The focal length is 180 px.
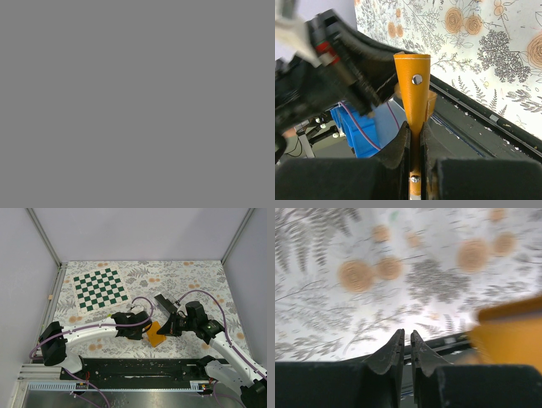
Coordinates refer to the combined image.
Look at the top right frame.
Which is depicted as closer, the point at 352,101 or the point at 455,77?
the point at 352,101

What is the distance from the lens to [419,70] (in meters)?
0.115

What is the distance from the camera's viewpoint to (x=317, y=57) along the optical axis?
0.152m

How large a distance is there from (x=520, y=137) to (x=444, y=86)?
16.3 centimetres

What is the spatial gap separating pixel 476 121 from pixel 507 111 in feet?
0.219

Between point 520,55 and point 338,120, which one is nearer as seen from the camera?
point 520,55

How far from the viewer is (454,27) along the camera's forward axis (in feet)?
0.967

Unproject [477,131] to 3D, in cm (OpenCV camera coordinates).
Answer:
(12.5, 5.7, 31.9)

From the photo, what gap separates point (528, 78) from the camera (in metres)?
0.220

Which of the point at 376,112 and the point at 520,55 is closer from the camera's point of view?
the point at 520,55

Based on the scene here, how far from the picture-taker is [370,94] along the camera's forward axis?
0.199 meters

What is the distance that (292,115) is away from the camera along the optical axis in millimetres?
181

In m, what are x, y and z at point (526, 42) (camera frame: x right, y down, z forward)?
(0.142, -0.070, 0.210)

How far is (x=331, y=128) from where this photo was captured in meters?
1.487

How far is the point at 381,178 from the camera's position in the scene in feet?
0.114

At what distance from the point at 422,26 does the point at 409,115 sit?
29.1 cm

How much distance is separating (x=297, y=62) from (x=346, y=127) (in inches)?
30.39
